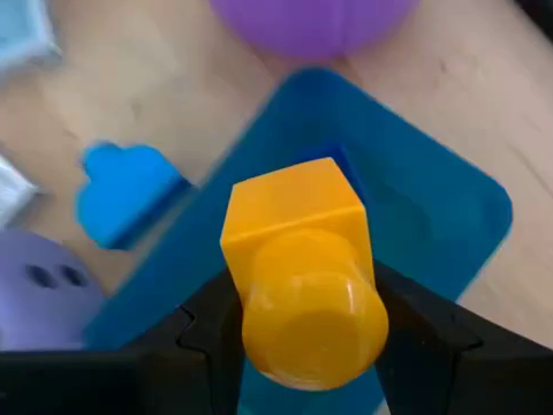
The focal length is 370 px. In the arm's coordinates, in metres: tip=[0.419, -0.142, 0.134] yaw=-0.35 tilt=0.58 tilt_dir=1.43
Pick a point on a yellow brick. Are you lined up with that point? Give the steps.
Yellow brick: at (302, 283)
Spot straight below the gripper: (302, 272)
Error right in the image ≈ 0.002 m
Error up in the image ≈ -0.002 m
Image right, in the arm's axes = (cos(yaw), sin(yaw)) = (cos(-0.35), sin(-0.35)) = (0.939, -0.343)
Image up, in the arm's axes = (-sin(yaw), cos(yaw)) = (0.343, 0.939)
Move = error right × image right + error up × image up = 0.002 × (0.939, -0.343) + (-0.002) × (0.343, 0.939) = (0.001, -0.003) m
Goal = tip + move = (0.419, -0.142) + (0.001, -0.003) = (0.420, -0.145) m
Length of the move = √(0.001² + (-0.003)²) = 0.003 m
Lined up (within 0.02 m)? 0.003 < 0.02, so yes
